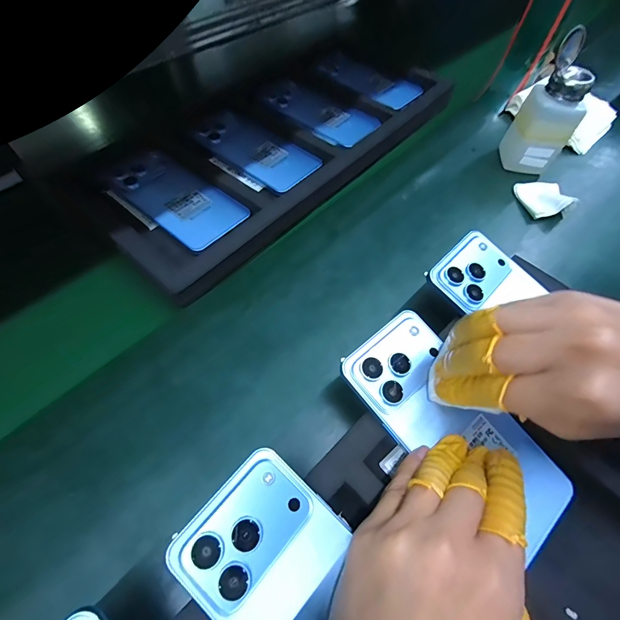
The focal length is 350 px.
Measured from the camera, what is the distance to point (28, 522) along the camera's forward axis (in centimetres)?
22.2

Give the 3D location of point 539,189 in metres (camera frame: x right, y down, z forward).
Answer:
(0.262, -0.137, 0.393)

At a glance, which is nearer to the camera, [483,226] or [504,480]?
[504,480]

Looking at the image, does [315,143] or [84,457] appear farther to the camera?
[315,143]

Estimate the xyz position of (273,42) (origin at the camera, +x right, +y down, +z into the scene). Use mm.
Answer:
(-181, -1327, 1716)

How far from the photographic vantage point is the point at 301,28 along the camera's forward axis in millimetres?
1639

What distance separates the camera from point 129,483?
237 millimetres

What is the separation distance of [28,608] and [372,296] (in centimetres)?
31.2

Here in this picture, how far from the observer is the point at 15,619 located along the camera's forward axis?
0.19 metres

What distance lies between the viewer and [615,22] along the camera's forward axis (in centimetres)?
78.4

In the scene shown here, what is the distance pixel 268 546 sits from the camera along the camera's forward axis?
7.40 inches

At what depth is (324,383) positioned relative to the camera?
0.27m

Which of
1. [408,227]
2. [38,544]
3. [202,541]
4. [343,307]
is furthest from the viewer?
[408,227]

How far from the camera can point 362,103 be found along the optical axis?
0.46 meters

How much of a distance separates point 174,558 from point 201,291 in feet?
0.65

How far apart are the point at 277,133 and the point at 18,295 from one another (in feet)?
1.93

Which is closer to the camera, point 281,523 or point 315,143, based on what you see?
point 281,523

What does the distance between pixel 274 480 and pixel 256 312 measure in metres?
0.14

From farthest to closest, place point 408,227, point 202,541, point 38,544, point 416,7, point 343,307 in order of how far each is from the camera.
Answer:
point 416,7
point 408,227
point 343,307
point 38,544
point 202,541

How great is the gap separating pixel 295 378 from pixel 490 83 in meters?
0.50

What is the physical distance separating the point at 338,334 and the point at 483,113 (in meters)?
0.40

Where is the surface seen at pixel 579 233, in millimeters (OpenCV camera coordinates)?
(300, -86, 385)

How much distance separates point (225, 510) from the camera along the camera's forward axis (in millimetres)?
189
